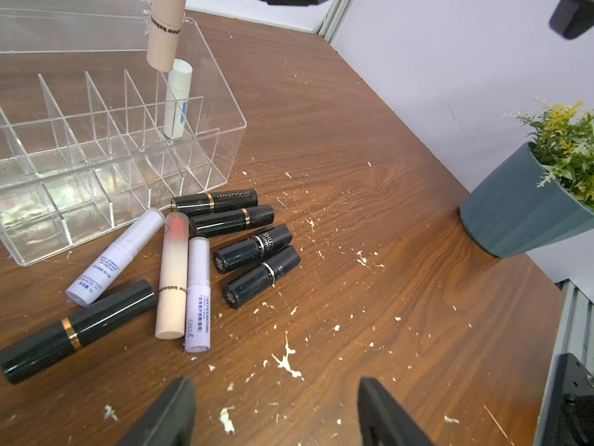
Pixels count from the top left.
Question: Should a rope on the beige-pink tube at 163,38 be pulled rightwards to centre it in the frame?
Answer: Yes

Question: Trimming one side off the image so that the beige-pink tube at 163,38 stays in, which side goes, the left or right?
Answer: Right

Question: To come at the white tube at 107,267 from its side facing the gripper, should you approach it from its left or right, in the camera's view?
Answer: Right

